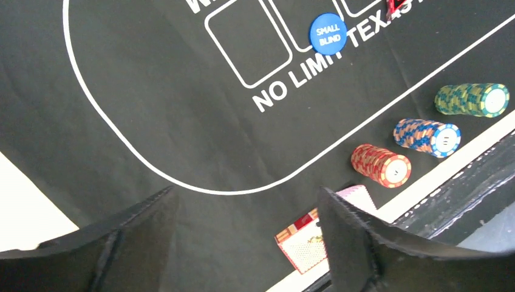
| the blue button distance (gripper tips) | 254 mm. |
